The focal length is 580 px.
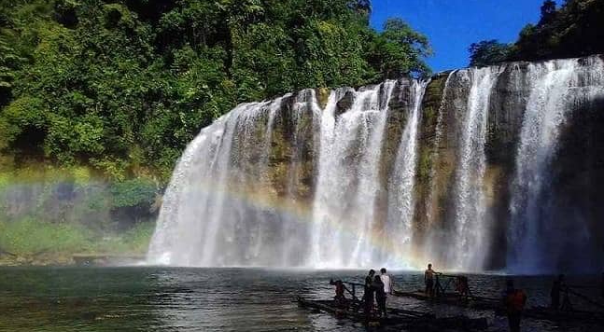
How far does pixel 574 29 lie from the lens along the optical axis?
1856 inches

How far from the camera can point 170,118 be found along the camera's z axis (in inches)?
1869

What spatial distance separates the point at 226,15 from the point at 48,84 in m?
16.4

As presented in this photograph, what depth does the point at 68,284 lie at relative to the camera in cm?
2615

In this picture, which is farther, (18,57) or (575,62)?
(18,57)

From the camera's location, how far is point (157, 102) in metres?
48.7

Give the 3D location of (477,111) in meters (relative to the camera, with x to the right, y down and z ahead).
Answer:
(9.46, -2.94, 31.28)

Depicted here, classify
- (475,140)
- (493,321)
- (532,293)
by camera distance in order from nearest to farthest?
(493,321), (532,293), (475,140)

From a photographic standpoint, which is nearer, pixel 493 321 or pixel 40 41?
pixel 493 321

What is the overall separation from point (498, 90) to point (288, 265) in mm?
16689

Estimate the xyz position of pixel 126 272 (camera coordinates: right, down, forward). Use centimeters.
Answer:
(-981, 598, 3271)

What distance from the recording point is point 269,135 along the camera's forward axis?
1538 inches

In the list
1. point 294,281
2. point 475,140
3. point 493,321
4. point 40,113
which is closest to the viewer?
point 493,321

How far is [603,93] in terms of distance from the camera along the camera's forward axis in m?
28.0

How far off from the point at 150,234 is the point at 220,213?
848 centimetres

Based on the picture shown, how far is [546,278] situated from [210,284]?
14.4 m

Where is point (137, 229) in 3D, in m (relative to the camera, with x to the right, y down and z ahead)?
(-13.09, 5.10, 46.66)

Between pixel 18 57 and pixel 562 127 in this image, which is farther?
pixel 18 57

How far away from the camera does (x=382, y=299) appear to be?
15.1m

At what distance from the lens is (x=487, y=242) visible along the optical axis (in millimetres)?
29904

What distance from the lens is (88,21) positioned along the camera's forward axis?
169ft

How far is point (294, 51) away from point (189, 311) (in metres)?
39.3

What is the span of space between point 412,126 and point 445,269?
8580 mm
